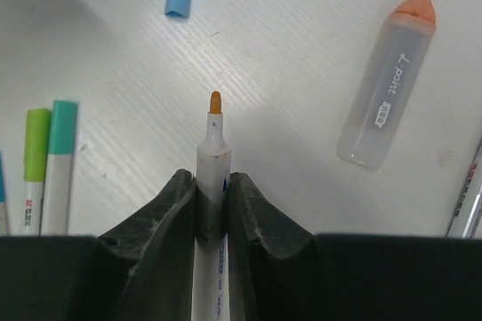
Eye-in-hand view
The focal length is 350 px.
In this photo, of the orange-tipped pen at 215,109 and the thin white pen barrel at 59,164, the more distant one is the thin white pen barrel.
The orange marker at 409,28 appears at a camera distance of 6.8 inches.
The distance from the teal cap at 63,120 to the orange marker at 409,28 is 7.5 inches.
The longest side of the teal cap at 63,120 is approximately 1.2 inches.
